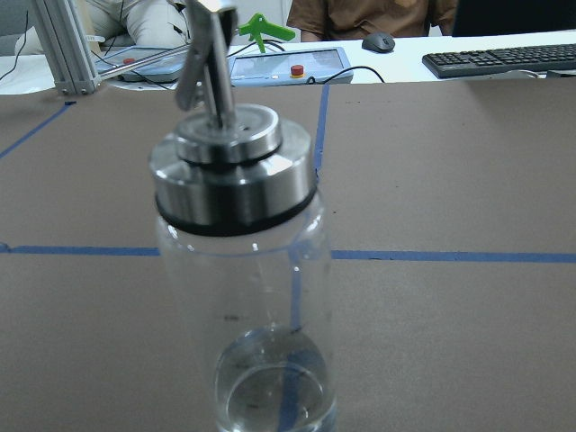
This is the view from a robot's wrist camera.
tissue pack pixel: no tissue pack in this image
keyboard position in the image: (x=504, y=58)
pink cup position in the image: no pink cup visible
